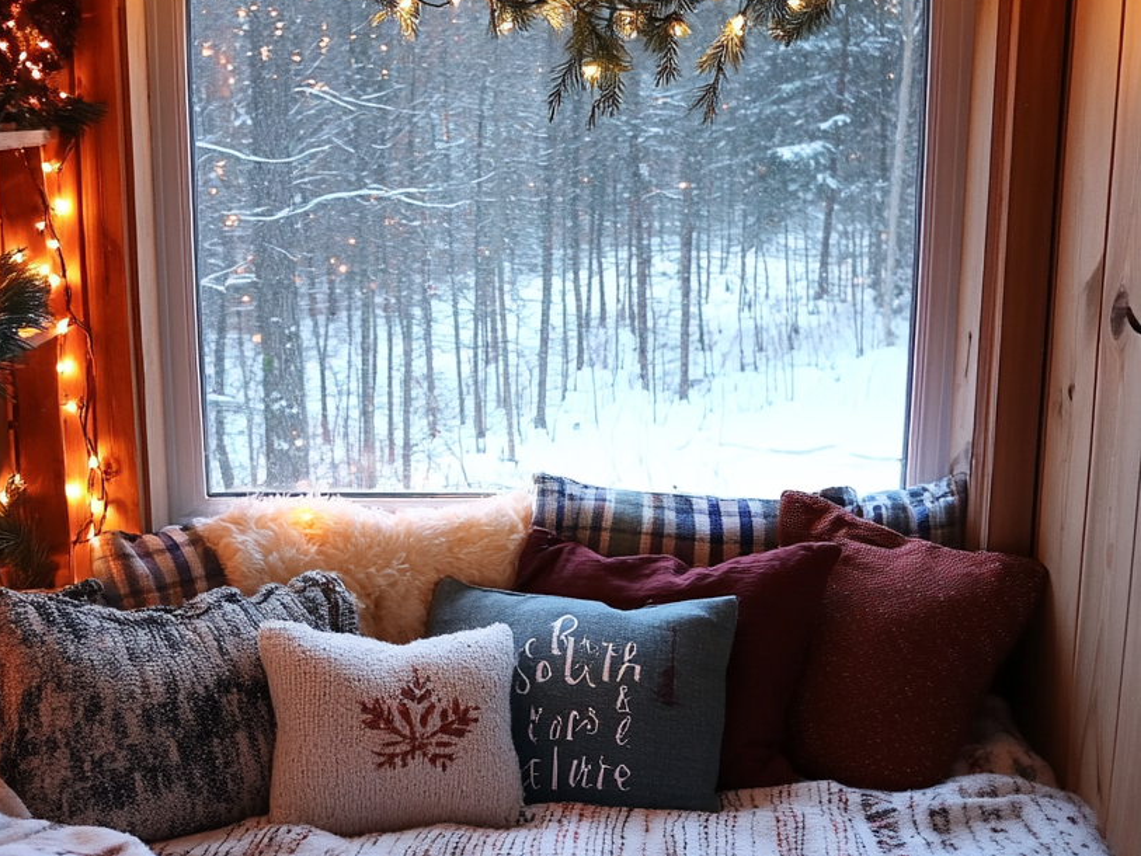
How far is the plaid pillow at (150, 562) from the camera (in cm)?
255.5
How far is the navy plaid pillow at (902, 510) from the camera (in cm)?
271.5
